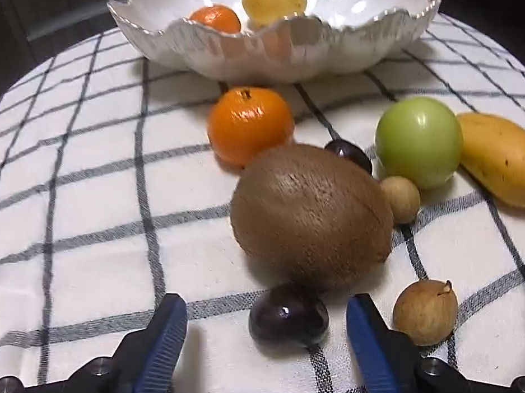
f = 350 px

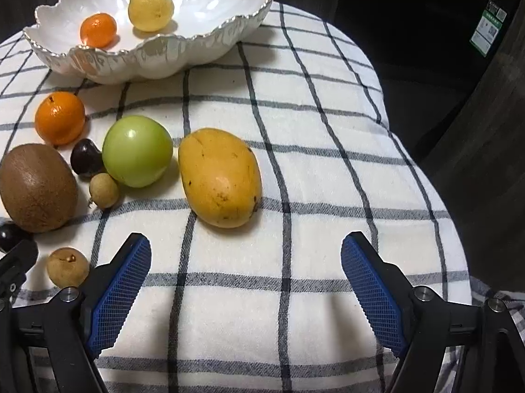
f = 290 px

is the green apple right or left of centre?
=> left
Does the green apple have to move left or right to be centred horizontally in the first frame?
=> left
